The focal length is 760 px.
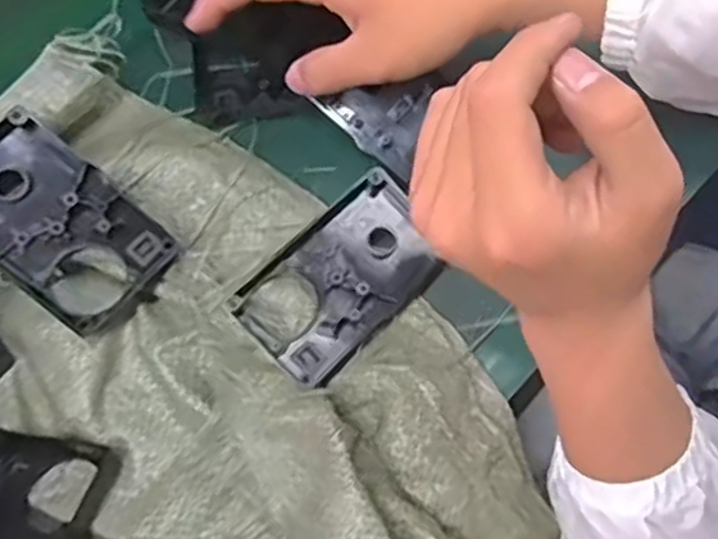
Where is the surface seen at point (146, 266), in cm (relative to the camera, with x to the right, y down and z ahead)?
(-10.4, -0.5, 43.8)

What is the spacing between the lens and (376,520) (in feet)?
1.20

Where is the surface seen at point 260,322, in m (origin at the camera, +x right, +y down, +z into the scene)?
(-0.045, 0.024, 0.416)

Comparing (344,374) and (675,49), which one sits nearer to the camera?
(675,49)

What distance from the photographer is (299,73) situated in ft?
1.34

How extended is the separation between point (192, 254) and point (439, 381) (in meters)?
0.14

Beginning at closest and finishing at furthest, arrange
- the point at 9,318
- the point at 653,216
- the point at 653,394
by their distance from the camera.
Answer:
the point at 653,216, the point at 653,394, the point at 9,318

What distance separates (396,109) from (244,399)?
0.16 meters

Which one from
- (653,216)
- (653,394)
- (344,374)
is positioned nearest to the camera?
(653,216)

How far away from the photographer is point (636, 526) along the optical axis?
330 mm

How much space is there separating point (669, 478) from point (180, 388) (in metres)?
0.24

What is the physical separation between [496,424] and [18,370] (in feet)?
0.79

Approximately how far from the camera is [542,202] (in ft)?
0.74

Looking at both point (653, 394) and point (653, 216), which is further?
point (653, 394)

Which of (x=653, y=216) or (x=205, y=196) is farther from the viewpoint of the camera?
(x=205, y=196)

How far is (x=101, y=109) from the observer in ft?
1.58

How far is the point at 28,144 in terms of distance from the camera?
42.6 cm

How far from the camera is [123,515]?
0.42 metres

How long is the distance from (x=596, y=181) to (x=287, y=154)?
24.6 cm

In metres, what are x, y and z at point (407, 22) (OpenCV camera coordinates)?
(0.023, -0.122, 0.371)

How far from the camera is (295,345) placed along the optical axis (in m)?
0.41

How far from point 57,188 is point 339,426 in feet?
0.61

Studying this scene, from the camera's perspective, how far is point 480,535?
1.284ft
